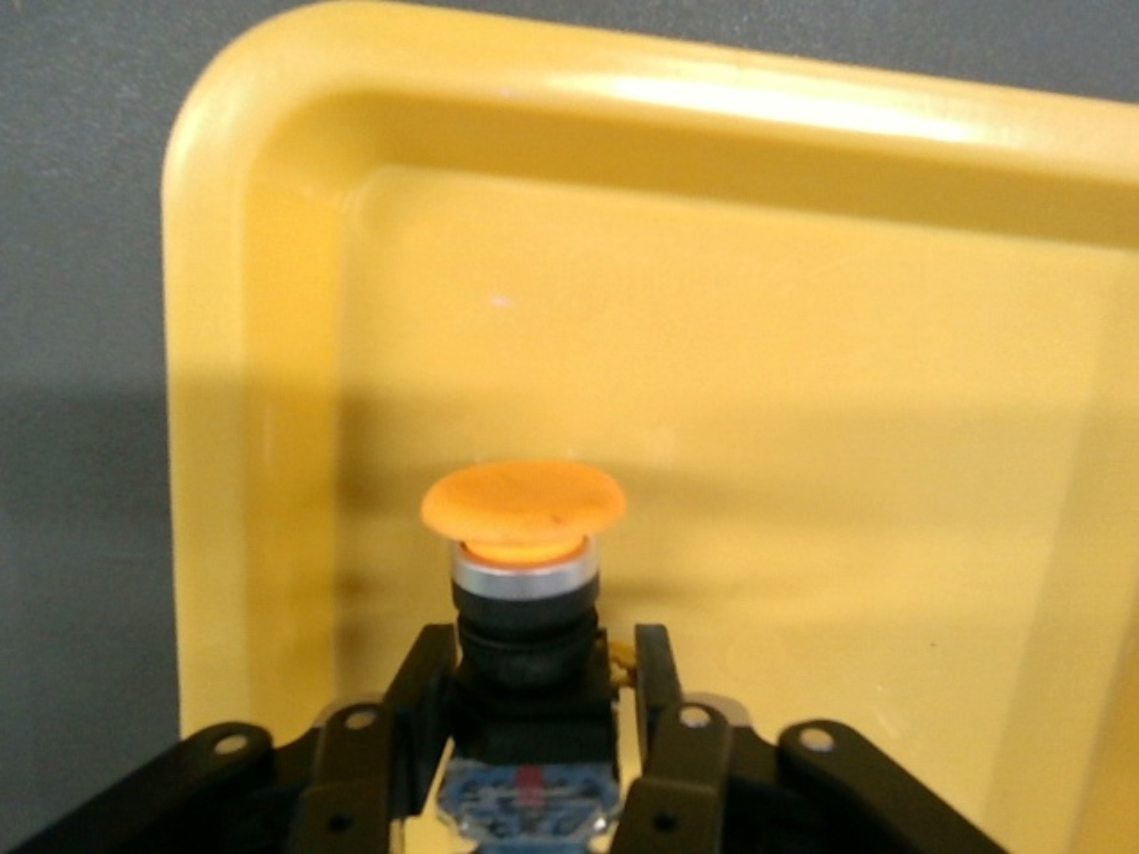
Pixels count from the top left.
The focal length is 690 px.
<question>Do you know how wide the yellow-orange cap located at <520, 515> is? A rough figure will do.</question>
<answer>Roughly 38 millimeters.</answer>
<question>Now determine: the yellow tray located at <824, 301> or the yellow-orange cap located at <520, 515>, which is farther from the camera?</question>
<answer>The yellow tray is deeper.</answer>
